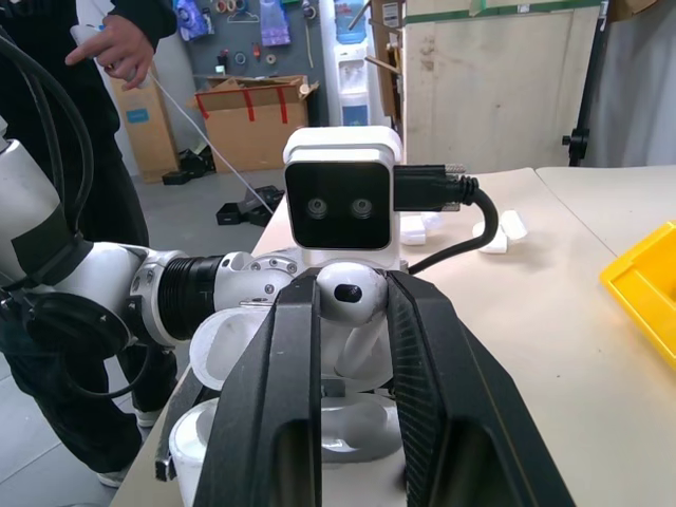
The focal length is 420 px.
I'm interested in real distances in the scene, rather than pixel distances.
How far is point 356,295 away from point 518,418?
0.154 ft

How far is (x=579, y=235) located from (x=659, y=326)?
221mm

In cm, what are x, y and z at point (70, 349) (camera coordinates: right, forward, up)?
(-15.9, 25.0, -5.9)

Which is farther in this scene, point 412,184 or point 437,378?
point 412,184

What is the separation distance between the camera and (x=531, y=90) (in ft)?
3.088

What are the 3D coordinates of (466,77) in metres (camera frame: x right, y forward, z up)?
(0.311, 0.961, 0.406)

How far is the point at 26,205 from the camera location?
0.750 feet

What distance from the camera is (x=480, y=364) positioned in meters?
0.067

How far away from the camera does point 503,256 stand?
46.3 cm

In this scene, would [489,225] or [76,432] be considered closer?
[489,225]

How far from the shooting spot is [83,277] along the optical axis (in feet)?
0.811

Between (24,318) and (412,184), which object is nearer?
(412,184)

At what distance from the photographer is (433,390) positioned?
2.51 inches

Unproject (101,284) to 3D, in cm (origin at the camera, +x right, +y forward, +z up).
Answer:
(-13.9, 25.0, -1.9)

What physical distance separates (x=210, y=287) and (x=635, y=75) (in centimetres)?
121.2

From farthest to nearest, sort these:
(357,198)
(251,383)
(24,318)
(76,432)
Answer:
(76,432) → (24,318) → (357,198) → (251,383)

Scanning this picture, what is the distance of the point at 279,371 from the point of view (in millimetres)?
66

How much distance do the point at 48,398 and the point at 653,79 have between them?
4.893 feet

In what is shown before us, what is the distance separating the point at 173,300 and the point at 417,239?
0.296m

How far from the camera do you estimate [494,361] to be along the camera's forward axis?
0.222ft

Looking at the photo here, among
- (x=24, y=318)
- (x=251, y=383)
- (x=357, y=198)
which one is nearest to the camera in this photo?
(x=251, y=383)

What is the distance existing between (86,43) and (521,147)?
35.68 inches

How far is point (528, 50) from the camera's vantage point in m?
0.912
